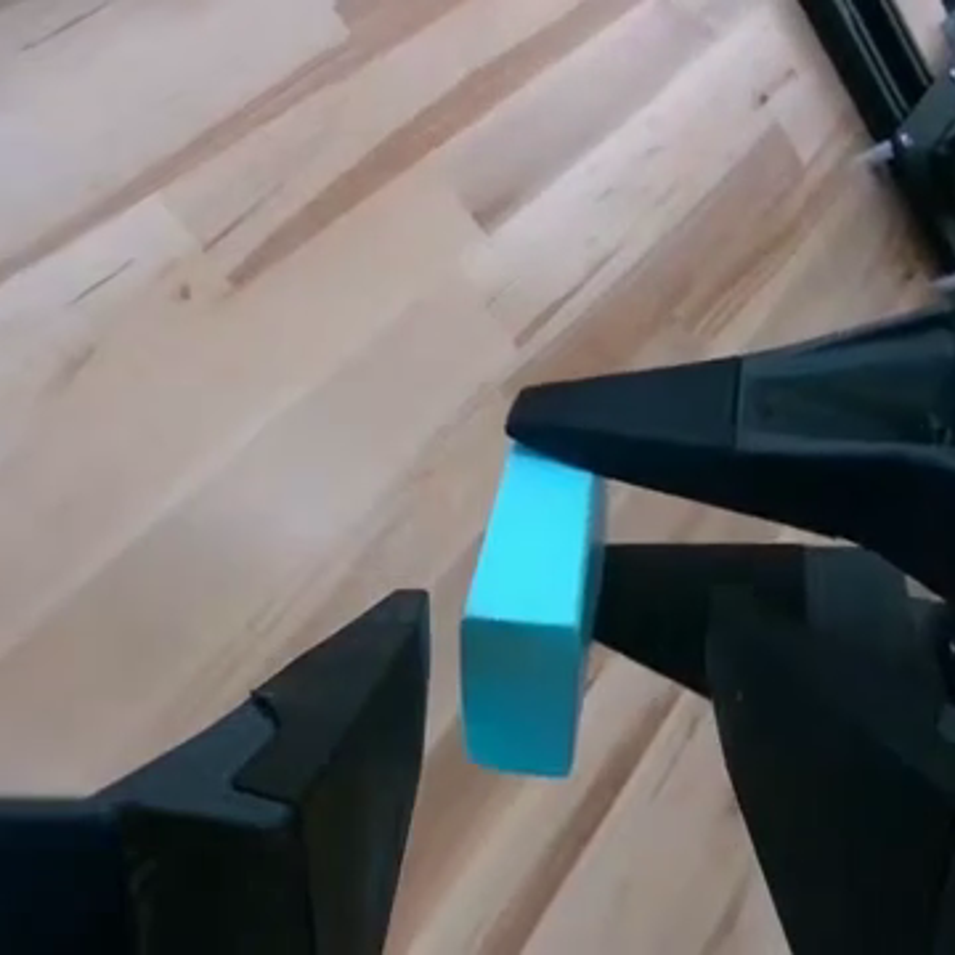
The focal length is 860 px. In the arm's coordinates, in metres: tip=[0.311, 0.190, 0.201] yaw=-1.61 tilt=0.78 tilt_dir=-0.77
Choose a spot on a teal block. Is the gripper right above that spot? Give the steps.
Teal block: at (531, 632)
Where the gripper would land: (567, 635)
Gap right in the image ≈ -0.004 m
Gap up in the image ≈ 0.001 m
Image right, in the arm's axes = (cos(yaw), sin(yaw)) = (cos(-1.61), sin(-1.61)) = (-0.039, -0.999)
Image up, in the arm's axes = (-sin(yaw), cos(yaw)) = (0.999, -0.039)
Move = gap right · image right + gap up · image up = -0.004 · (-0.039, -0.999) + 0.001 · (0.999, -0.039) = (0.001, 0.004) m
New position = tip + move = (0.311, 0.190) + (0.001, 0.004) = (0.312, 0.194) m
Length of the move = √(0.001² + 0.004²) = 0.004 m
Lined up (within 0.02 m)? 0.004 < 0.02, so yes
